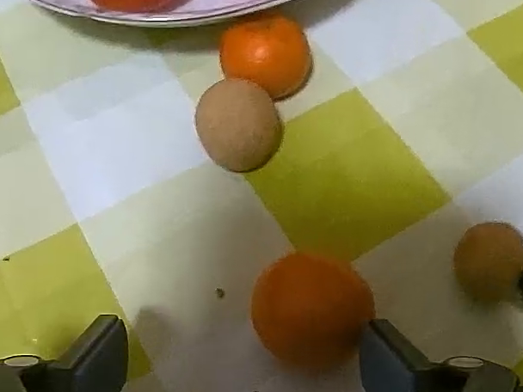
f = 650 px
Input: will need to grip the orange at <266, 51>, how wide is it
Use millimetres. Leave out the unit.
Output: 32
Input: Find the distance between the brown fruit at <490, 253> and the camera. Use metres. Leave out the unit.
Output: 0.176
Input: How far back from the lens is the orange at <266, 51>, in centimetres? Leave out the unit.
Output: 21.1
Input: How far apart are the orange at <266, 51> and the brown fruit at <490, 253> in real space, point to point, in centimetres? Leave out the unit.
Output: 9.7
